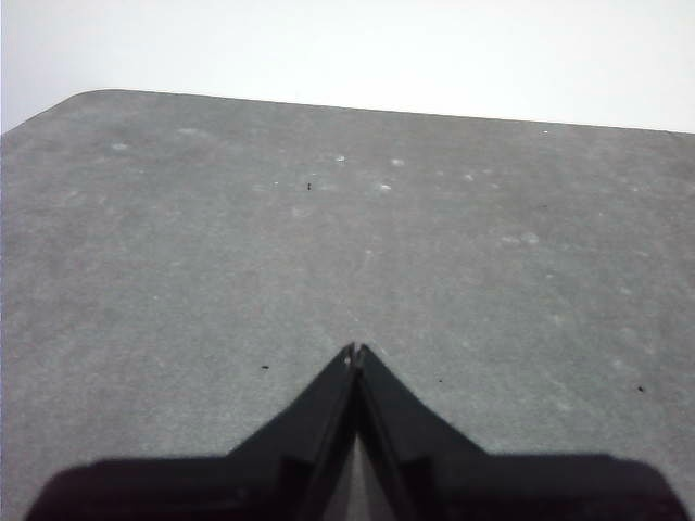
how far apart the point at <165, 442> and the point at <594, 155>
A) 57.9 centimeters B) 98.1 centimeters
A
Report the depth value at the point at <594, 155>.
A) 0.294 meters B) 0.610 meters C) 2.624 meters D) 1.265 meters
B
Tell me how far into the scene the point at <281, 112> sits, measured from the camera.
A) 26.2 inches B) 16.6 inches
A
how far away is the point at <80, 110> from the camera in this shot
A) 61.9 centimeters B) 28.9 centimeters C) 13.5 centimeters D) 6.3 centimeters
A
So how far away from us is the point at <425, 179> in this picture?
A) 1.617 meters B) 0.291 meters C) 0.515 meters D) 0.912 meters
C
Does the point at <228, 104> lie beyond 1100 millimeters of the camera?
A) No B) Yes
A
